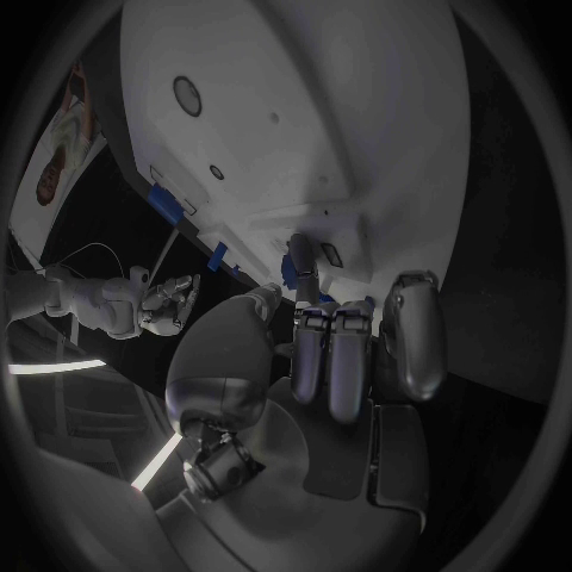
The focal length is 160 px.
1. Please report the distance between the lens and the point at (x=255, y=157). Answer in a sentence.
The point at (x=255, y=157) sits about 3 inches away.
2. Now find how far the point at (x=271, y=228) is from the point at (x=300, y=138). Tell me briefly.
Just about 3 inches.
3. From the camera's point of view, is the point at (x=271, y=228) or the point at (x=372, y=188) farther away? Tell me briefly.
The point at (x=271, y=228).
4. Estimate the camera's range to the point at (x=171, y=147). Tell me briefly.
Looks like 4 inches.
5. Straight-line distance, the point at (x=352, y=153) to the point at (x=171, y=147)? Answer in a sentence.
The distance is about 7 inches.
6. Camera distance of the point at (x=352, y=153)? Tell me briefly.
2 inches.
